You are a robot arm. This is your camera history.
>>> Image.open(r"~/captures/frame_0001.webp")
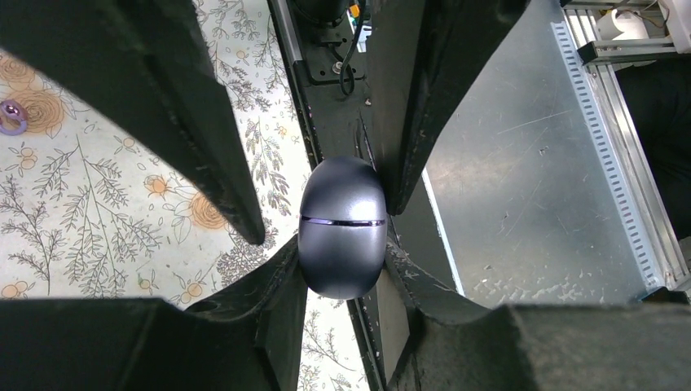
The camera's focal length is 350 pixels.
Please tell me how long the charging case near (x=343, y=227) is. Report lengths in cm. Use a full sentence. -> The true length of the charging case near (x=343, y=227), not its pixel size, is 4.6 centimetres.
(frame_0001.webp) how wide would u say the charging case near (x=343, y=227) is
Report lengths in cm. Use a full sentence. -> The estimated width of the charging case near (x=343, y=227) is 2.6 centimetres.
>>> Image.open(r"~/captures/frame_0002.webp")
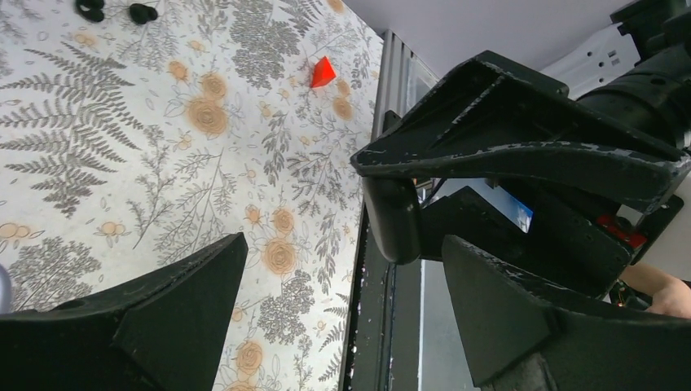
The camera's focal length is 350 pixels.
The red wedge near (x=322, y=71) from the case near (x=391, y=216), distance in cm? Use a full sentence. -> Taking depth into account, the red wedge near (x=322, y=71) and the case near (x=391, y=216) are 38.2 centimetres apart.
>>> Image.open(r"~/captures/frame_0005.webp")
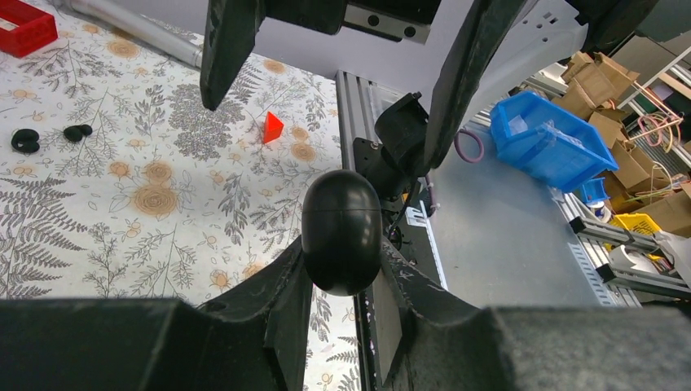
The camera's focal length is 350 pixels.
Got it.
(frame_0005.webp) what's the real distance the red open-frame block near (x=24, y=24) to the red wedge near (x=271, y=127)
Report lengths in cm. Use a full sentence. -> The red open-frame block near (x=24, y=24) and the red wedge near (x=271, y=127) are 31.1 centimetres apart.
